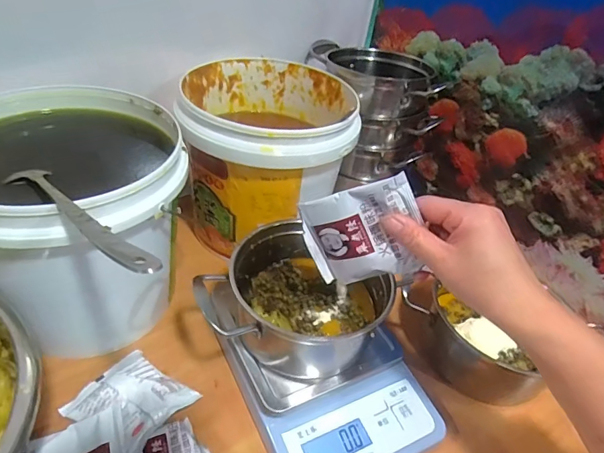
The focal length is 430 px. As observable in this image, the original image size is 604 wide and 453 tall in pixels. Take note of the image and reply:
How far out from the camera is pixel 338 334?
399mm

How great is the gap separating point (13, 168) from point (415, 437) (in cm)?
46.8

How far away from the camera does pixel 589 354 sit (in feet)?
0.904

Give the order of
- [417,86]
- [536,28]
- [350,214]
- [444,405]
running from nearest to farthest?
[350,214], [444,405], [536,28], [417,86]

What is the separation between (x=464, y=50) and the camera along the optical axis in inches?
22.59

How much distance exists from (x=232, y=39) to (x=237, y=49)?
0.62 inches

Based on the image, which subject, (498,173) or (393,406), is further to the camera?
(498,173)

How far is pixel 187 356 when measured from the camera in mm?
442

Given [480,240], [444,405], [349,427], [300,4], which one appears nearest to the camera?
[480,240]

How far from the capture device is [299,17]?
64.5cm

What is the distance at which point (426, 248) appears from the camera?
0.316 metres

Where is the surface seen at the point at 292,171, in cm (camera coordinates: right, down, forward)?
(-1.1, -5.8, 45.7)

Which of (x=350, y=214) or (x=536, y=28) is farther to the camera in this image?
(x=536, y=28)

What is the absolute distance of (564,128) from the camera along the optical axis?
504 mm

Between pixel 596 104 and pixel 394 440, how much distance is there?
0.399 metres

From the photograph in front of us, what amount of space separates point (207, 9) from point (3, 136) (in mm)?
357

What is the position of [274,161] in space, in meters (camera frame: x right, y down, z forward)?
(-0.029, -0.067, 0.446)

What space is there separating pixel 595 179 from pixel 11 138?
24.45 inches

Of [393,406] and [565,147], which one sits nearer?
[393,406]

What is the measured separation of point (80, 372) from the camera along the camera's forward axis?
40.2 centimetres

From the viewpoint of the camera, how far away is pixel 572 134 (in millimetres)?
498

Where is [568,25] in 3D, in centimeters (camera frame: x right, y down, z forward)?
(27.9, -21.2, 47.1)

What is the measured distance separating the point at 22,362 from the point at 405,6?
0.628 meters
